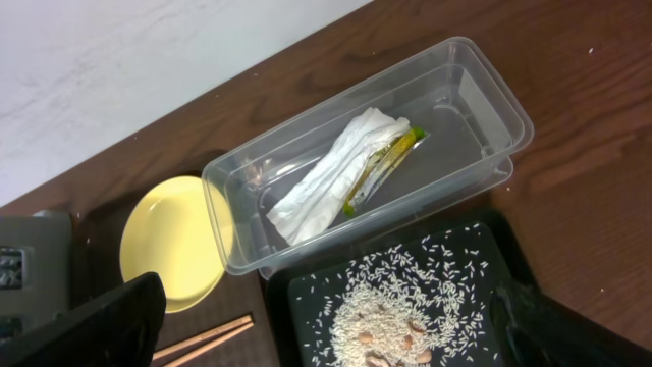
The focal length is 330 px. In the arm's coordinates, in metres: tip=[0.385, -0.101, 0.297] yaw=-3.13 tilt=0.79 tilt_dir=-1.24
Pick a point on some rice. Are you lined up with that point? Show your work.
Rice: at (392, 316)
Spot straight below the gripper: (405, 294)
Offset right in the image: about -0.015 m
Offset up in the image: about -0.024 m
Image right, in the arm's axes = (cos(yaw), sin(yaw)) = (cos(-3.13), sin(-3.13)) = (-1.000, -0.012)
Image up, in the arm's axes = (-sin(yaw), cos(yaw)) = (0.012, -1.000)
Move = offset right * image right + offset up * image up = -0.015 * (-1.000, -0.012) + (-0.024) * (0.012, -1.000) = (0.015, 0.024) m
New position = tip + move = (0.385, -0.101) + (0.015, 0.024) = (0.400, -0.077) m
Distance to move = sqrt(0.015^2 + 0.024^2) = 0.028 m
Lined up (within 0.02 m)? 0.028 >= 0.02, so no
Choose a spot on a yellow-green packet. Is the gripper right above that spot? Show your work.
Yellow-green packet: at (385, 166)
Spot straight below the gripper: (405, 294)
Offset right in the image: about -0.011 m
Offset up in the image: about 0.142 m
Image right, in the arm's axes = (cos(yaw), sin(yaw)) = (cos(-3.13), sin(-3.13)) = (-1.000, -0.012)
Image up, in the arm's axes = (-sin(yaw), cos(yaw)) = (0.012, -1.000)
Move = offset right * image right + offset up * image up = -0.011 * (-1.000, -0.012) + 0.142 * (0.012, -1.000) = (0.013, -0.142) m
New position = tip + move = (0.385, -0.101) + (0.013, -0.142) = (0.398, -0.243) m
Distance to move = sqrt(0.013^2 + (-0.142)^2) = 0.143 m
Lined up (within 0.02 m)? 0.143 >= 0.02, so no
